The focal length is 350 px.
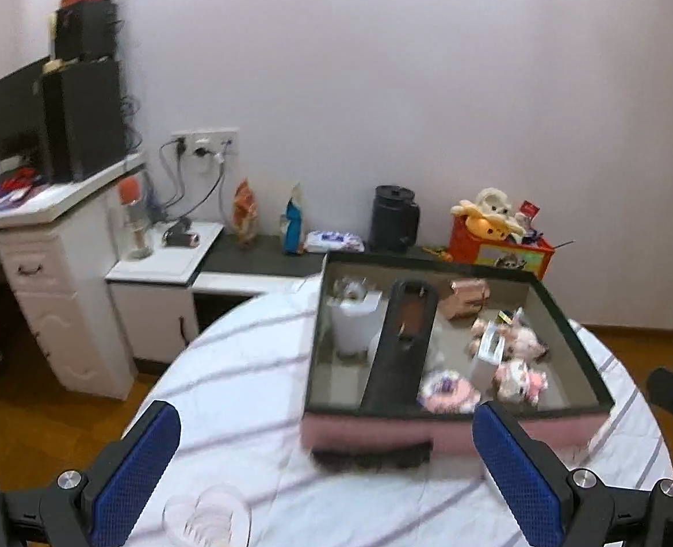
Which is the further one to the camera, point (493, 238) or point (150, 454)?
point (493, 238)

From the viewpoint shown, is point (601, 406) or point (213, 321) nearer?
point (601, 406)

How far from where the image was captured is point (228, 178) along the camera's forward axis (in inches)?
45.86

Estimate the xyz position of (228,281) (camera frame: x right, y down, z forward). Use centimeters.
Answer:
(-31.3, 2.1, 99.3)

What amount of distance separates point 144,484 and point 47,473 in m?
1.215

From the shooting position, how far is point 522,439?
0.258ft

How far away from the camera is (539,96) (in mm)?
990

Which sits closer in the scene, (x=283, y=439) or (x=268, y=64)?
(x=283, y=439)

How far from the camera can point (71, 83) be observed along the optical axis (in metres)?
0.665

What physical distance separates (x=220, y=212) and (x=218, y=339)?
3.169 feet

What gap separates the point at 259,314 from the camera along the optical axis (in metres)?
0.394

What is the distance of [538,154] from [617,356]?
1.156 metres

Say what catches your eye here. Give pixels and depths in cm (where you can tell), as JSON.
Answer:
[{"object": "dark monitor", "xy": [9, 124]}, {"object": "white desk", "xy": [44, 245], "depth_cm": 68.6}]

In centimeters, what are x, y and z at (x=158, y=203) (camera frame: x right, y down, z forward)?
(-65.8, -27.2, 118.8)

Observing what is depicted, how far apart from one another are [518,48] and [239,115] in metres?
0.979

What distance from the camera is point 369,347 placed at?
326mm

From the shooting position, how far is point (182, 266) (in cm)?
97.9

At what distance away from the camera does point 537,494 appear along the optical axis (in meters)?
0.060
